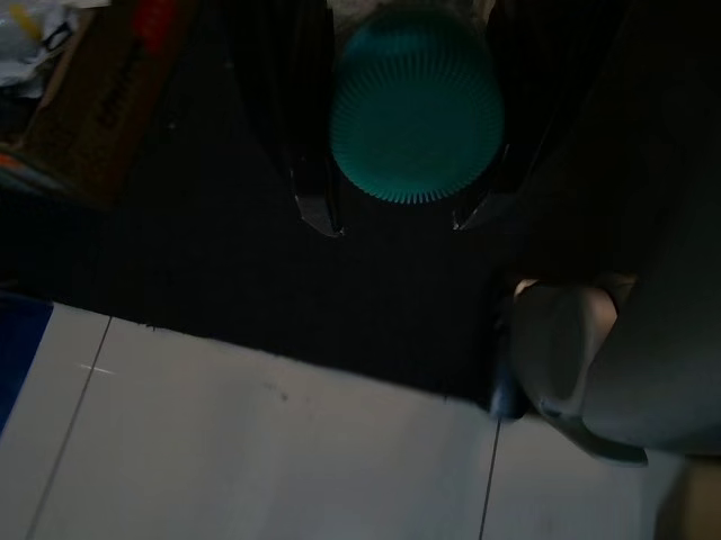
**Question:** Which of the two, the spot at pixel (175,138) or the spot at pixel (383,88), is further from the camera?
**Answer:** The spot at pixel (175,138).

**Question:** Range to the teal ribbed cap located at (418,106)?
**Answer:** Approx. 7.0 centimetres.

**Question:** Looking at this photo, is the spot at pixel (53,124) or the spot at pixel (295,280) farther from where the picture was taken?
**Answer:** The spot at pixel (295,280).

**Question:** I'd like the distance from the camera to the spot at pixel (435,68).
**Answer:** Approx. 6.7 centimetres.

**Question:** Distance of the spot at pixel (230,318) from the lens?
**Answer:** Approx. 59.6 centimetres.

